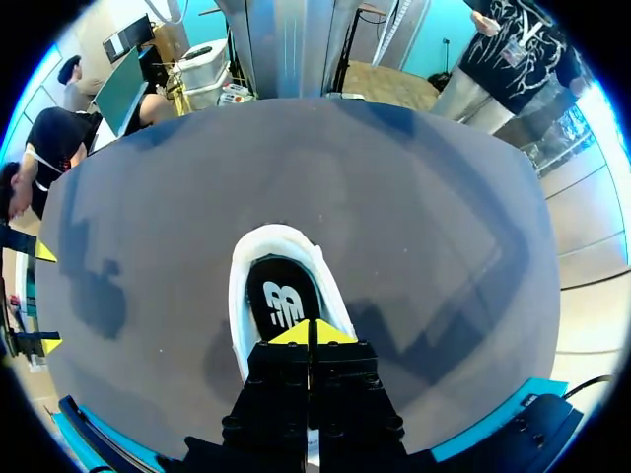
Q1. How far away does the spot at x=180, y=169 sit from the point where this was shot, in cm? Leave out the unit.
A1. 25.9

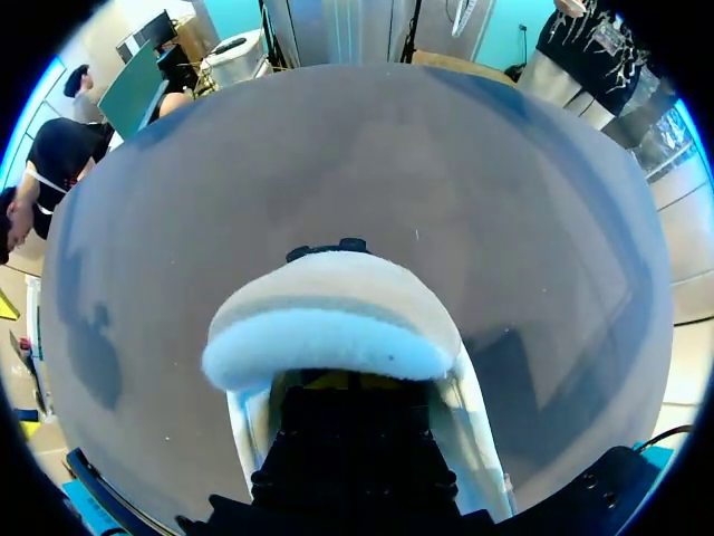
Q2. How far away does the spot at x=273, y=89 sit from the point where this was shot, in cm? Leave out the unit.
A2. 19.2

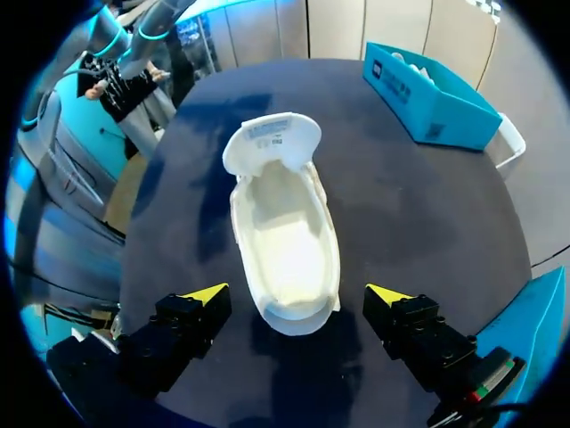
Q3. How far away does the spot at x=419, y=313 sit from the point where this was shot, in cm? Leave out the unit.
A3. 6.1

